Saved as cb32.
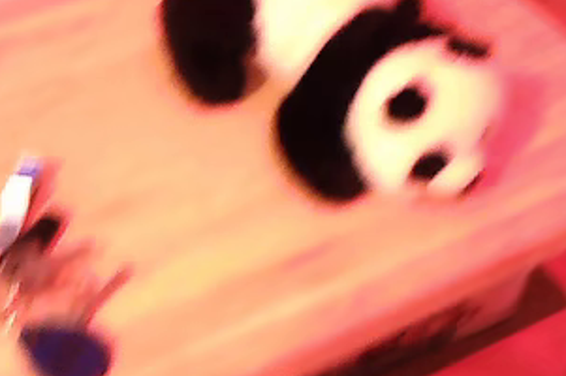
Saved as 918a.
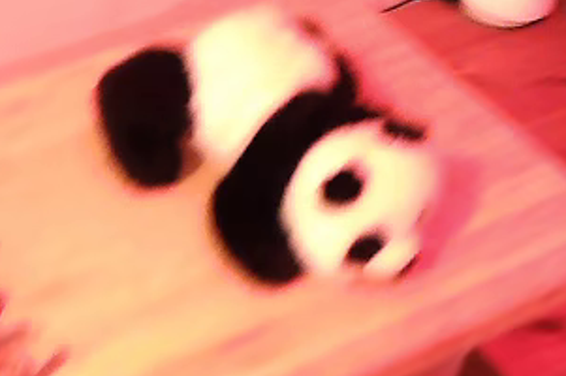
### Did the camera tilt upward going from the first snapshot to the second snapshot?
yes

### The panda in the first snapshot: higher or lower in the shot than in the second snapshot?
higher

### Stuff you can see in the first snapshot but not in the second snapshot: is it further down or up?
down

